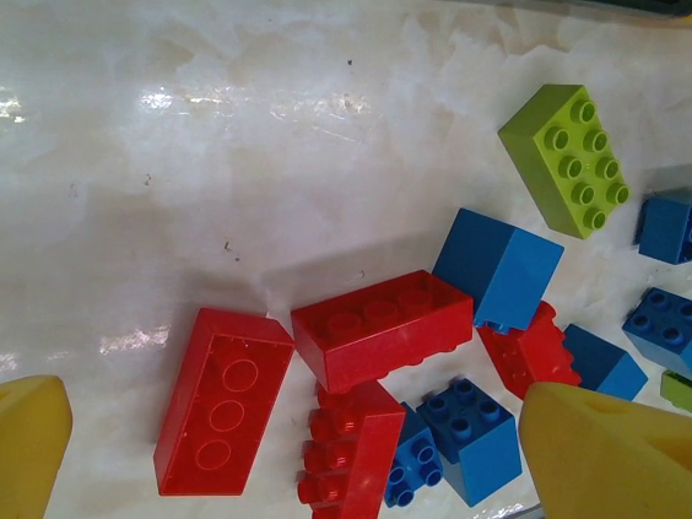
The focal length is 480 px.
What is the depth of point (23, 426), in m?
0.08
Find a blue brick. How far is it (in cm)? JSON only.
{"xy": [493, 260], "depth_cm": 18.6}
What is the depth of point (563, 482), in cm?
8.1
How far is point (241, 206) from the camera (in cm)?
17.3
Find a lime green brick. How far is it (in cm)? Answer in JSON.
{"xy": [557, 144], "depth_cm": 19.6}
